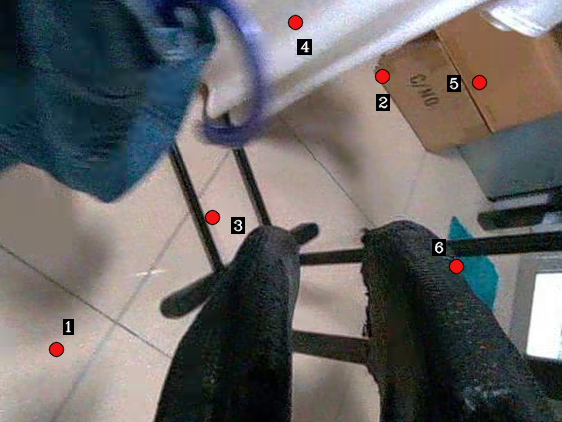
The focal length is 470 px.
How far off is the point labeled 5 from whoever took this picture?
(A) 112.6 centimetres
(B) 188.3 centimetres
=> A
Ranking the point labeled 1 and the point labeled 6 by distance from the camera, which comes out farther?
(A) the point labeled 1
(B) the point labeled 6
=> A
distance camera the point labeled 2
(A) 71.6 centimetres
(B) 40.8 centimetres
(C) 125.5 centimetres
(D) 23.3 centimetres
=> C
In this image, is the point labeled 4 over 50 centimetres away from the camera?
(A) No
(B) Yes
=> B
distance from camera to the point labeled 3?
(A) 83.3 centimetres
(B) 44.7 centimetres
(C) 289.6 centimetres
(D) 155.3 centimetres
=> A
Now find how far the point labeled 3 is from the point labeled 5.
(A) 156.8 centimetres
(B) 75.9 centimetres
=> B
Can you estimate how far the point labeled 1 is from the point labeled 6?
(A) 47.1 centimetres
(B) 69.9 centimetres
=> B
